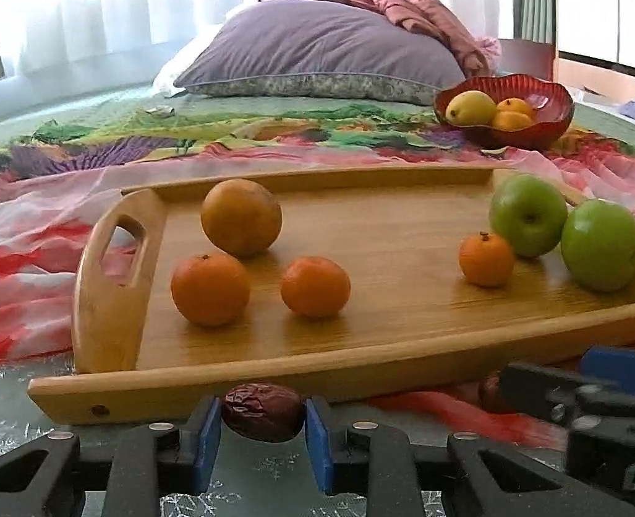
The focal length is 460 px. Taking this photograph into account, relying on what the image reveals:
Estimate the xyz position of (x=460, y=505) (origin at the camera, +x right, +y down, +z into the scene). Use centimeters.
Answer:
(2.9, 4.7, 7.7)

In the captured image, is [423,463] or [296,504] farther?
[296,504]

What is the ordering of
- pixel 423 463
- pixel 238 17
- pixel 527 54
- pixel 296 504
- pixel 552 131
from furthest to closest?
pixel 527 54 > pixel 238 17 > pixel 552 131 > pixel 296 504 > pixel 423 463

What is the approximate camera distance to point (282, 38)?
96.8 centimetres

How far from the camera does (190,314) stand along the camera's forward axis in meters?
0.219

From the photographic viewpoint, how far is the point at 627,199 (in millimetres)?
409

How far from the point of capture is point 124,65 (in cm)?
149.4

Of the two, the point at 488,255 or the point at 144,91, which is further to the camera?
the point at 144,91

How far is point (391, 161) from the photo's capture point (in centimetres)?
50.8

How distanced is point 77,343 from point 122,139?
0.474 meters

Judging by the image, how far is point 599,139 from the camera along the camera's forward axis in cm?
58.3

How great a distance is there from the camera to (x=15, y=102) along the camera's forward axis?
4.748ft

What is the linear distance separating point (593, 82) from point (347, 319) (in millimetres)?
1656

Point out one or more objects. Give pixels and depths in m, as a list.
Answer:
- wooden tray [205,382]: 0.173 m
- wrinkled red date [261,412]: 0.137 m

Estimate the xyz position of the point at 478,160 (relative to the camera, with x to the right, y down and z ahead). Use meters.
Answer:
(0.188, -0.114, 0.506)

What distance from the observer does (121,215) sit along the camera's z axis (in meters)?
0.299

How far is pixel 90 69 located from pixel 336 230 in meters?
1.580

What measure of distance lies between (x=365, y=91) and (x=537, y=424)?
2.852ft
